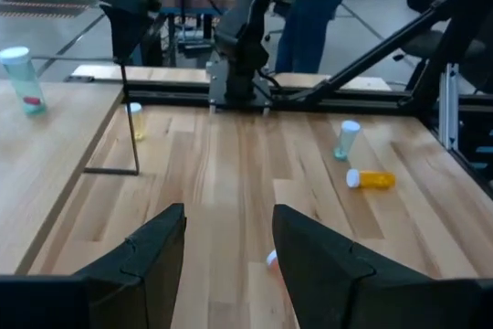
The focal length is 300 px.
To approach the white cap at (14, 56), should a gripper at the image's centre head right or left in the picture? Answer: left
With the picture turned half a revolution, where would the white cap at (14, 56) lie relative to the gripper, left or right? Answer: right
